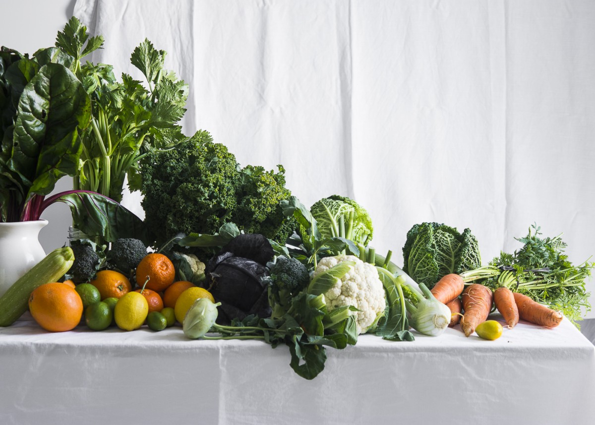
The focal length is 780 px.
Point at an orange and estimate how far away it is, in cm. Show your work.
Pixel: (56, 306)
Opposite edges: (30, 295), (80, 318)
Apparent size = √((80 - 30)² + (318 - 295)²) = 55 px
Actual size ≈ 8.3 cm
Depth = focal length · actual size / apparent size = 780 · 8.3 / 55 = 117.7 cm
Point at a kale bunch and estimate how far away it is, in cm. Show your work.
Pixel: (211, 193)
Opposite edges: (142, 181), (293, 219)
Apparent size = √((293 - 142)² + (219 - 181)²) = 156 px
Actual size ≈ 28.6 cm
Depth = focal length · actual size / apparent size = 780 · 28.6 / 156 = 143.0 cm
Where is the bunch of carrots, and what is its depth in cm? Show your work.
Pixel: (484, 301)
Opposite edges: (432, 293), (562, 318)
Apparent size = √((562 - 432)² + (318 - 293)²) = 132 px
Actual size ≈ 22.5 cm
Depth = focal length · actual size / apparent size = 780 · 22.5 / 132 = 133.0 cm
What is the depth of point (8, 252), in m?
1.281
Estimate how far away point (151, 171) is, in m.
1.443
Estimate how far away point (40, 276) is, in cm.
123.2
